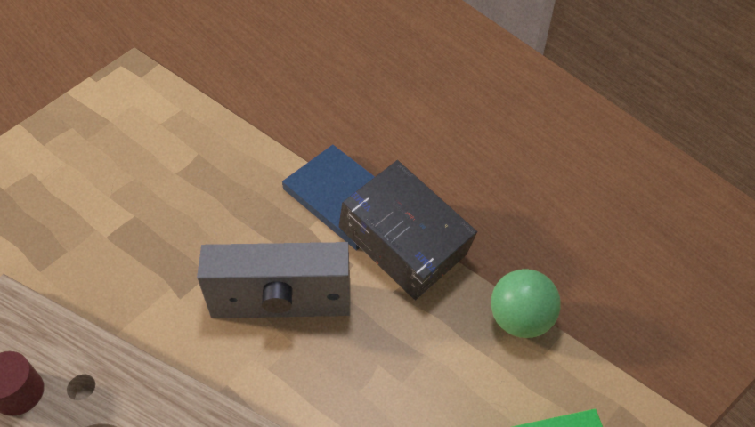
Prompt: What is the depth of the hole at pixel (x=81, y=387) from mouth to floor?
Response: Around 1.5 cm

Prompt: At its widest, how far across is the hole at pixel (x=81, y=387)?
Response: Around 1.7 cm

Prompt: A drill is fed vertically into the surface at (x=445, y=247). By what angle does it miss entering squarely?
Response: Around 9°

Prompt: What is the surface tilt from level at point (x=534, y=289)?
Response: Around 9°

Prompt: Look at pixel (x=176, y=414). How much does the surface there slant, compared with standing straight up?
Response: Around 90°

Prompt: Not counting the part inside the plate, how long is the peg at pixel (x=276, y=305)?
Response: Around 1.2 cm

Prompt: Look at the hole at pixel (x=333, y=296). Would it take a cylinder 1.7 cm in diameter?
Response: No

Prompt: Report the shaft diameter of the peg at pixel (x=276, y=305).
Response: Around 1.8 cm

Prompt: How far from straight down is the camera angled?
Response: Around 37°

